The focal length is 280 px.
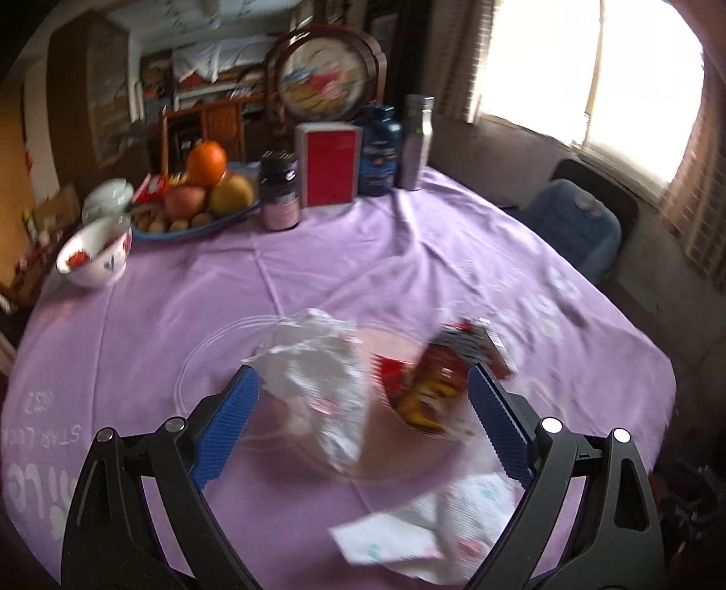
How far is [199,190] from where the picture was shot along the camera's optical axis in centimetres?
38.2

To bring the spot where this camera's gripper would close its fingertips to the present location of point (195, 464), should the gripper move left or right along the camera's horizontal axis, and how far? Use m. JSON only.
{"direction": "left", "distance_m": 0.047}

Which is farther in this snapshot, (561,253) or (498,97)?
(498,97)

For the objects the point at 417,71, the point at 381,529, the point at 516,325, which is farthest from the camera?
the point at 417,71

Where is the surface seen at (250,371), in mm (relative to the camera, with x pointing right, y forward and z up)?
(-48, 108, -34)

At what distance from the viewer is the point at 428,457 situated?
0.610 feet

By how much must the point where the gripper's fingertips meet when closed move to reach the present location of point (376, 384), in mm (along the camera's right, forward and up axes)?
(11, 103, -47)

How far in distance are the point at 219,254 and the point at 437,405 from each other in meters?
0.326

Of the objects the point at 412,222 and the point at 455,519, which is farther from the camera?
the point at 412,222

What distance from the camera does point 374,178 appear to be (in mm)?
498

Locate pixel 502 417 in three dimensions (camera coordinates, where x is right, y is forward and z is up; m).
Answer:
(0.046, 0.078, -0.043)

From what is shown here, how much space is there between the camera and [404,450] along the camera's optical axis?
19.0 centimetres

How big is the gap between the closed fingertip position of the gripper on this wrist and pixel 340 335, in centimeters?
6.5

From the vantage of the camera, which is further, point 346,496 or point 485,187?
point 485,187

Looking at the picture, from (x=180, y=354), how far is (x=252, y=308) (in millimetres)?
94

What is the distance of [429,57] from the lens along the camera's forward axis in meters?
1.188

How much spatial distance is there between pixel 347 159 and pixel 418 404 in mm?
401

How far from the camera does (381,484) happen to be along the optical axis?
169mm

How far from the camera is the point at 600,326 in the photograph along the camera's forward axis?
0.292 metres

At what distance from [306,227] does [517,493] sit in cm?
42.7

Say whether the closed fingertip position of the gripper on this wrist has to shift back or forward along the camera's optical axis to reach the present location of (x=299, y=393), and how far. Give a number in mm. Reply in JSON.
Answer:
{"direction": "forward", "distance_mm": 44}

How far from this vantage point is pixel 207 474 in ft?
0.198

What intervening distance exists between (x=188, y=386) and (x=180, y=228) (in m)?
0.278

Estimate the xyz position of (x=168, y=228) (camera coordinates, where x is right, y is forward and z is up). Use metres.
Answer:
(-0.326, 0.375, 0.103)

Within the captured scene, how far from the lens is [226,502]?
14.0 centimetres

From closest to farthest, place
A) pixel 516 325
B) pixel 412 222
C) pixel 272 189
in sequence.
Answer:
1. pixel 516 325
2. pixel 272 189
3. pixel 412 222

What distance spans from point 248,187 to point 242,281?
18.8 centimetres
